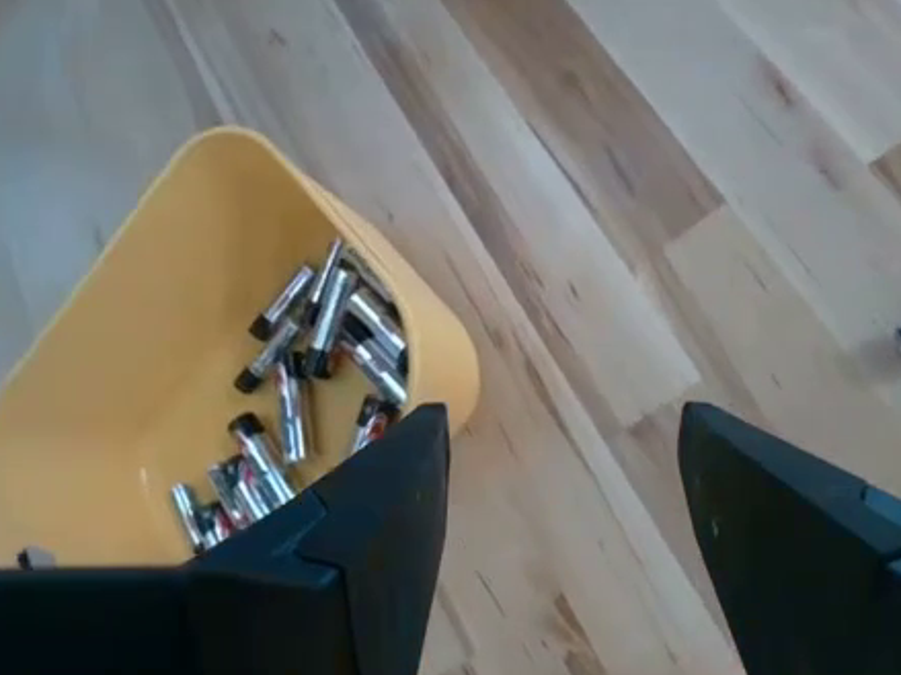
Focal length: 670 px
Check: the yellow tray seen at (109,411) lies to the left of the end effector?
yep

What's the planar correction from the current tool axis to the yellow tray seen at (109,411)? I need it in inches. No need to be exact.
left by 8 inches, down by 4 inches

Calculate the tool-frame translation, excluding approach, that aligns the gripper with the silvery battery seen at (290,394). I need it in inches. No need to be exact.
left by 4 inches, down by 3 inches

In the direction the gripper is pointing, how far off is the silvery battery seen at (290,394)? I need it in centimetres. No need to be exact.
roughly 16 centimetres

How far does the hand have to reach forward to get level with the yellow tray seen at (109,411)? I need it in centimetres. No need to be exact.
roughly 18 centimetres

